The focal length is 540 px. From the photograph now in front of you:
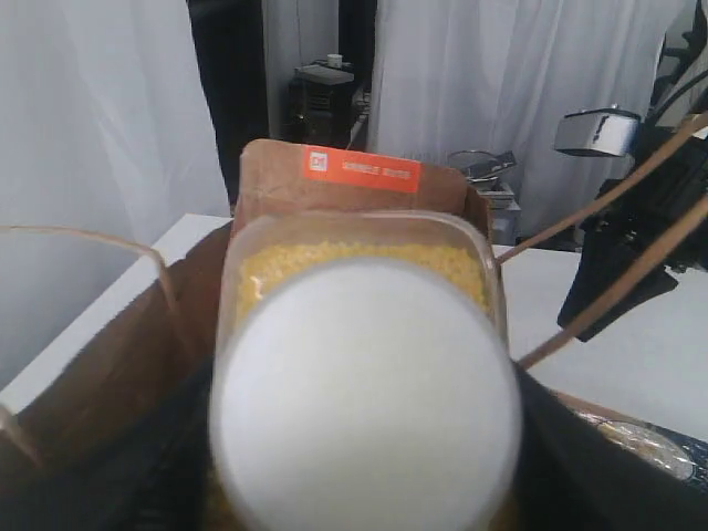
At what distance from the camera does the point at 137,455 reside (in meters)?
0.076

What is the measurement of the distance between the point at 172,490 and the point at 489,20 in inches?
72.61

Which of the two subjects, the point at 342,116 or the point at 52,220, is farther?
the point at 342,116

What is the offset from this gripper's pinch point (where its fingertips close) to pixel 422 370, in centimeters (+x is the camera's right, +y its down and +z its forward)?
(0.8, -1.3, -4.2)

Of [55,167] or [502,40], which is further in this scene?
[502,40]

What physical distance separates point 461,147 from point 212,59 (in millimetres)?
884

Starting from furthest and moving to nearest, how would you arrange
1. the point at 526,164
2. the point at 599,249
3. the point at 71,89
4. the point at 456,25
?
1. the point at 526,164
2. the point at 456,25
3. the point at 71,89
4. the point at 599,249

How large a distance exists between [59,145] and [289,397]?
0.681m

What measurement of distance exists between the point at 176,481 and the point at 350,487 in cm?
2.2

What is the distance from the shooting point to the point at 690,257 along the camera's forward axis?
29.1 centimetres

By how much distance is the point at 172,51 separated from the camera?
79.6 cm

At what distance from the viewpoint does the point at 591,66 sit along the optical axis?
171.8cm

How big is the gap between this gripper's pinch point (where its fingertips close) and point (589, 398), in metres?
0.443

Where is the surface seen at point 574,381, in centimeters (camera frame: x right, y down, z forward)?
(20.8, 13.1, 51.2)

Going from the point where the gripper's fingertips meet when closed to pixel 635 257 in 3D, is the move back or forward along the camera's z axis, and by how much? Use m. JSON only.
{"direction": "forward", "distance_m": 0.172}

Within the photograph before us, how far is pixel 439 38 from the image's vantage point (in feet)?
5.742

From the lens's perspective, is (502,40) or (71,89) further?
(502,40)

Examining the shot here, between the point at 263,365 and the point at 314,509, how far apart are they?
0.065ft

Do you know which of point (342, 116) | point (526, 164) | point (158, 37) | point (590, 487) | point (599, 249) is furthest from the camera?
point (342, 116)

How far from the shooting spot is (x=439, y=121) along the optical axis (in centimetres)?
189.0

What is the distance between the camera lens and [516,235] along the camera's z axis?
6.362ft

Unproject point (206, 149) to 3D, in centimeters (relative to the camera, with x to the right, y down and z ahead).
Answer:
(-24.6, -15.3, 92.1)

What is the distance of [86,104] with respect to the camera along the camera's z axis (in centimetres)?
67.6

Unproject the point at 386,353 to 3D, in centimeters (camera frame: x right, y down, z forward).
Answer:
(0.5, 1.6, 7.9)

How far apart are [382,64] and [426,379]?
6.078ft

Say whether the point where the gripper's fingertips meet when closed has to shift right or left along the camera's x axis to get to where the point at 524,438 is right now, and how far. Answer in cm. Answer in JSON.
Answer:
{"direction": "right", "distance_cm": 2.3}

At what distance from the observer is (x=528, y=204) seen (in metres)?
1.972
